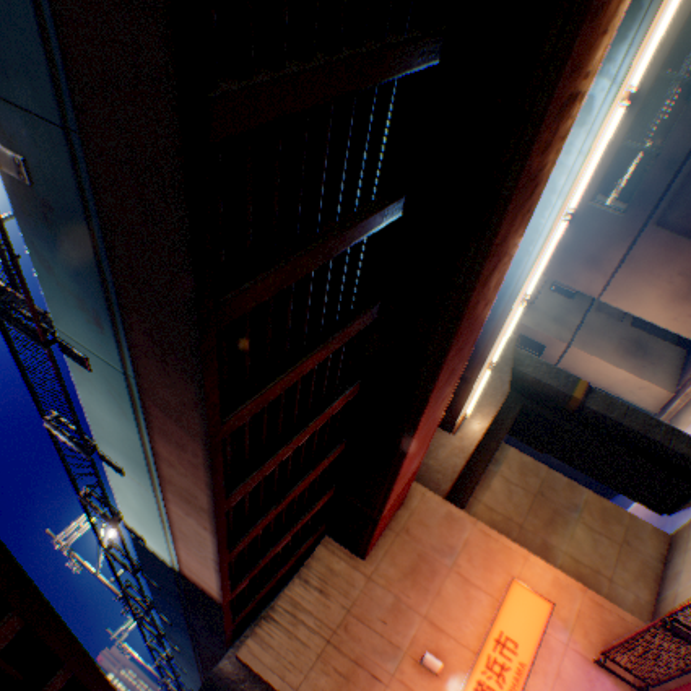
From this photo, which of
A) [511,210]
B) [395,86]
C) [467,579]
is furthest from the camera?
[467,579]

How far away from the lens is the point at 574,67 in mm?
5649

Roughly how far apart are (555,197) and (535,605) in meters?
9.38

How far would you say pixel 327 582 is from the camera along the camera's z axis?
1211 cm

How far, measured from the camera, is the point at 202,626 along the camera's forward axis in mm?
11397

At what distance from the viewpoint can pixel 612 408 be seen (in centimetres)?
1933

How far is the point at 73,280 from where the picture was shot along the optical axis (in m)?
5.39

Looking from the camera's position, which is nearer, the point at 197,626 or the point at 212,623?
the point at 212,623

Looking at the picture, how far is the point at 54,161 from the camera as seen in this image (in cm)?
439

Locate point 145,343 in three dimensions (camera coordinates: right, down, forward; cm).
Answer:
(-211, 0, 535)

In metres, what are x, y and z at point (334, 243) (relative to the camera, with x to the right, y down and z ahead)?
(-0.15, -1.11, 5.90)

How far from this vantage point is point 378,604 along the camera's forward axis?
11.9 m

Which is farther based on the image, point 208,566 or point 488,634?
point 488,634

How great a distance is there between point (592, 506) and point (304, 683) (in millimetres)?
12488

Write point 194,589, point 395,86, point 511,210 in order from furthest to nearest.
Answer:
1. point 194,589
2. point 511,210
3. point 395,86

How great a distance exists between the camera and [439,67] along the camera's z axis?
229 inches

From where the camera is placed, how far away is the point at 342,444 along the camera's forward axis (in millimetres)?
10274

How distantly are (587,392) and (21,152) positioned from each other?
1953 cm

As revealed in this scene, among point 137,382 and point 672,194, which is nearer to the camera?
point 137,382

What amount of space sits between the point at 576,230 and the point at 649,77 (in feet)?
22.5

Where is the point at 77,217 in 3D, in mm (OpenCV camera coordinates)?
(-2439, -1145, 4668)

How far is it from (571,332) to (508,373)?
1455 cm

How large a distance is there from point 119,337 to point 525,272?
962 cm
